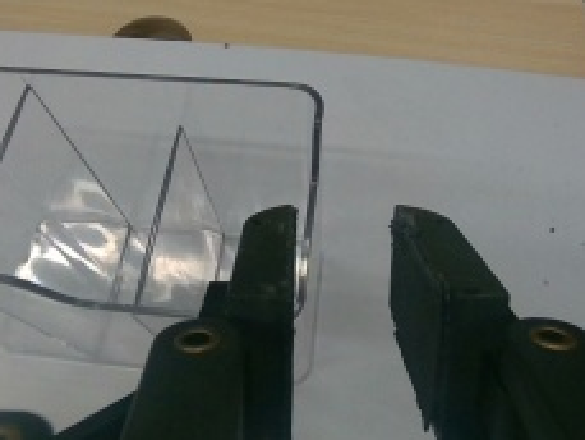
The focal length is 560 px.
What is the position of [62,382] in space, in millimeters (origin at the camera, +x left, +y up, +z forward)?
(89, -63, 215)

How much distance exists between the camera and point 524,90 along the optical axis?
0.863ft

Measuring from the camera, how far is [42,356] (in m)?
0.22

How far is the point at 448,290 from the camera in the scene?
0.07 metres

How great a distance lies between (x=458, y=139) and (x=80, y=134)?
161 mm

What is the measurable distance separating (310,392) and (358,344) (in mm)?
26

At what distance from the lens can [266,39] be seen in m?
0.32

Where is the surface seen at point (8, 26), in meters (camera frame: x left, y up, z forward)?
(0.171, 0.116, 0.333)

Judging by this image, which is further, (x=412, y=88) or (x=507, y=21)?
(x=507, y=21)

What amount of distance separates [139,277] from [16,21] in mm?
205

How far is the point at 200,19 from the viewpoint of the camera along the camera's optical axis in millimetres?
327

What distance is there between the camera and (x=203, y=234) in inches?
9.34

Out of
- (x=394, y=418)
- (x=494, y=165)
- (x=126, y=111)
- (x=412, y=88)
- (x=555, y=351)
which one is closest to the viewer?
(x=555, y=351)

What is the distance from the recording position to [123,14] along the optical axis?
33.2cm

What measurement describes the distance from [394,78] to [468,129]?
44mm

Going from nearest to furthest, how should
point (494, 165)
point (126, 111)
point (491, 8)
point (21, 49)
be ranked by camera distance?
1. point (126, 111)
2. point (494, 165)
3. point (21, 49)
4. point (491, 8)

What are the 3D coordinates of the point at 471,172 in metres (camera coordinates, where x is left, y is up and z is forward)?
(-0.079, 0.021, 0.245)

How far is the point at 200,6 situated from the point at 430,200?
0.19 meters

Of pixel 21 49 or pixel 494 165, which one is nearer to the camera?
pixel 494 165

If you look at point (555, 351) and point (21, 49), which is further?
point (21, 49)

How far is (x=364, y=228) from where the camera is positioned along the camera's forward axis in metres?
0.24

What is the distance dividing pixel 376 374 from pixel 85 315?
11.3 centimetres

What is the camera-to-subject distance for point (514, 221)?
9.20 inches
